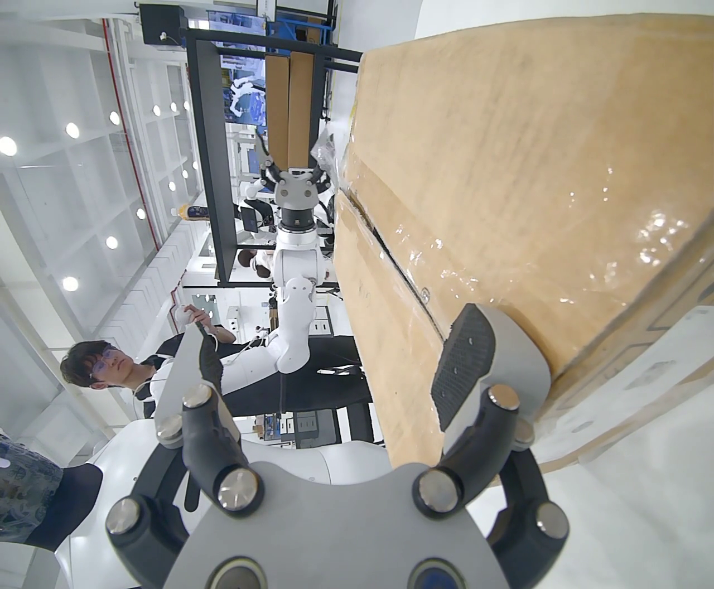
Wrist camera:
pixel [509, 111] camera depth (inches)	4
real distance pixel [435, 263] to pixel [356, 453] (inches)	23
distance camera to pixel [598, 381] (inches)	3
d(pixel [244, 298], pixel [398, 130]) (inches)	205
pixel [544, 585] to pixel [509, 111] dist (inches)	16
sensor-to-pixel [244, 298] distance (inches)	197
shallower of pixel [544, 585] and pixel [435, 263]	pixel [435, 263]
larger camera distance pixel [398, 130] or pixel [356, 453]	pixel [356, 453]
